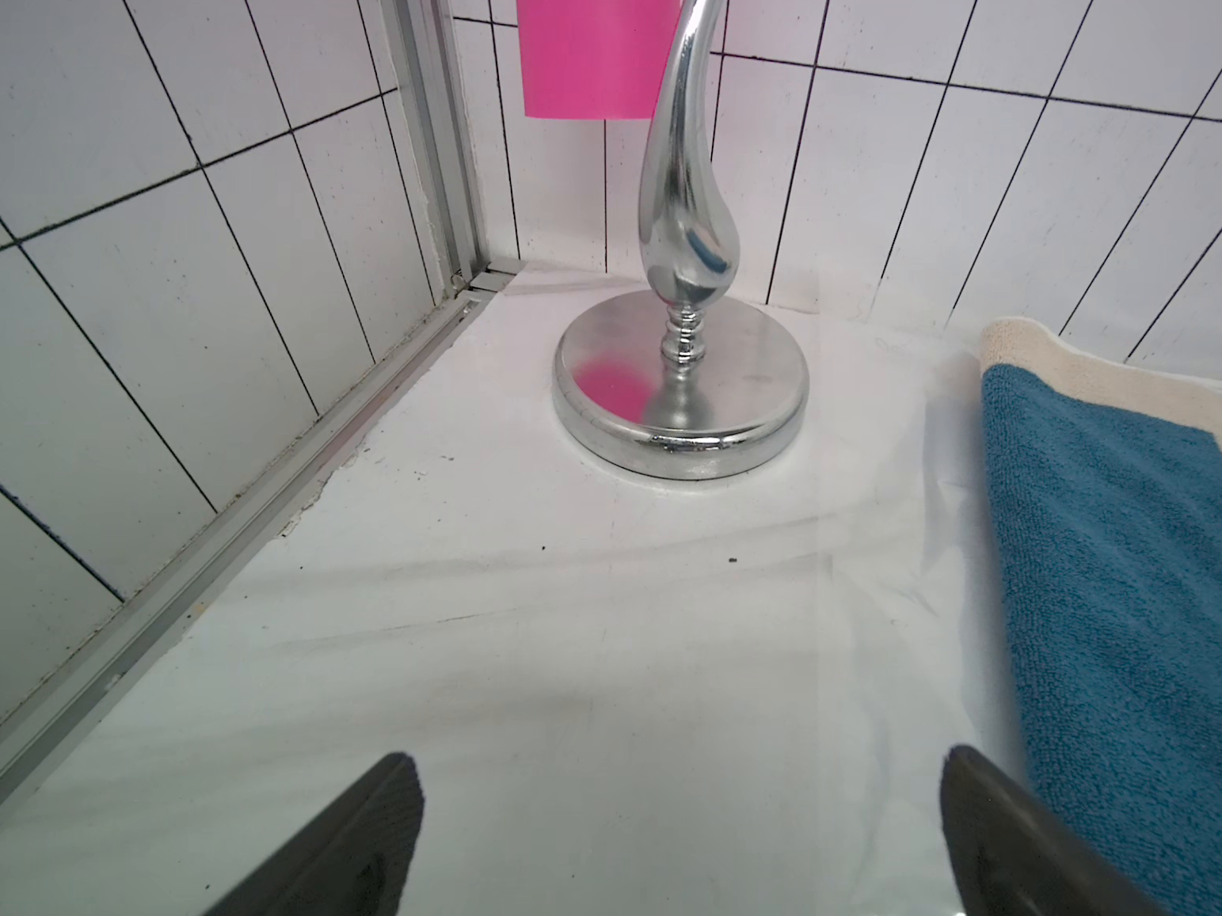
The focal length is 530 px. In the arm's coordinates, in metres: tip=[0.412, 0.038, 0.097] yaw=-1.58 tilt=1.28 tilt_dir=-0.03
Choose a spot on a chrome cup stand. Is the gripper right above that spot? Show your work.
Chrome cup stand: pixel (682, 386)
Going straight down, the gripper lands at: (626, 878)
Offset right in the picture ≈ 0.023 m
Offset up in the picture ≈ 0.198 m
Picture right, in the arm's axes = (cos(yaw), sin(yaw)) = (cos(-1.58), sin(-1.58)) = (-0.009, -1.000)
Picture up, in the arm's axes = (-sin(yaw), cos(yaw)) = (1.000, -0.009)
Move = offset right · picture right + offset up · picture up = 0.023 · (-0.009, -1.000) + 0.198 · (1.000, -0.009) = (0.198, -0.025) m
Target = tip + move = (0.412, 0.038) + (0.198, -0.025) = (0.610, 0.013) m
Length of the move = √(0.198² + (-0.025)²) = 0.200 m
Lined up (within 0.02 m)? 0.200 ≥ 0.02, so no
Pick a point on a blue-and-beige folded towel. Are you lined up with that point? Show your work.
Blue-and-beige folded towel: pixel (1155, 616)
Going straight down, the gripper lands at: (626, 878)
Offset right in the picture ≈ 0.204 m
Offset up in the picture ≈ 0.078 m
Picture right, in the arm's axes = (cos(yaw), sin(yaw)) = (cos(-1.58), sin(-1.58)) = (-0.009, -1.000)
Picture up, in the arm's axes = (-sin(yaw), cos(yaw)) = (1.000, -0.009)
Move = offset right · picture right + offset up · picture up = 0.204 · (-0.009, -1.000) + 0.078 · (1.000, -0.009) = (0.076, -0.205) m
Target = tip + move = (0.412, 0.038) + (0.076, -0.205) = (0.488, -0.167) m
Length of the move = √(0.076² + (-0.205)²) = 0.219 m
Lined up (within 0.02 m)? 0.219 ≥ 0.02, so no
